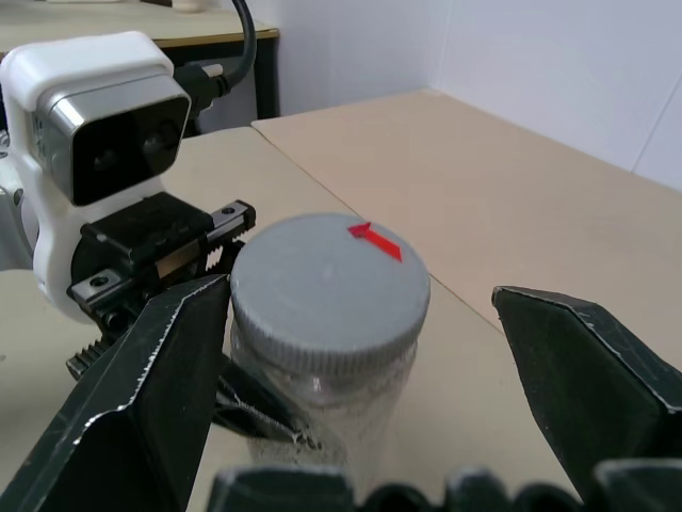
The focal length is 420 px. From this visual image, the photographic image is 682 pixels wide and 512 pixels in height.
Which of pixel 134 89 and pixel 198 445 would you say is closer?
pixel 198 445

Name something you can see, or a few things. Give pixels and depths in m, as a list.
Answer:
- lid (327, 283): 0.098 m

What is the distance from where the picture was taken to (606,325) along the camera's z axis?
6.9 centimetres

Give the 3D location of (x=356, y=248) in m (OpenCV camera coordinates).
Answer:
(0.005, -0.003, 0.115)

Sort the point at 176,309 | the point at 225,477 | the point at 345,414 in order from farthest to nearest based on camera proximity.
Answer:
the point at 345,414 > the point at 176,309 > the point at 225,477

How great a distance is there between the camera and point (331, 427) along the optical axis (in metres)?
0.109

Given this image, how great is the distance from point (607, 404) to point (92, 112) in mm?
136

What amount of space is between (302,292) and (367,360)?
0.83 inches

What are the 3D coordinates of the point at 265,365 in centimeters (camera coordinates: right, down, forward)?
(-1.7, 2.6, 10.1)

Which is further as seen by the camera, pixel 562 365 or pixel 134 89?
pixel 134 89

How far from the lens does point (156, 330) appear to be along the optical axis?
67mm

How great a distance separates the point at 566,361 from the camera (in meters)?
0.073

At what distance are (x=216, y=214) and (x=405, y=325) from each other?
0.110 m

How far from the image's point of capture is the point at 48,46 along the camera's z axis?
0.386 feet

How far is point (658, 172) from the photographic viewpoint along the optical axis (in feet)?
1.869

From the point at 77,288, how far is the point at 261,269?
8.4 cm

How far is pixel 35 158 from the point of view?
129 millimetres

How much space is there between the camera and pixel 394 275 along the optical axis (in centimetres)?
11.1
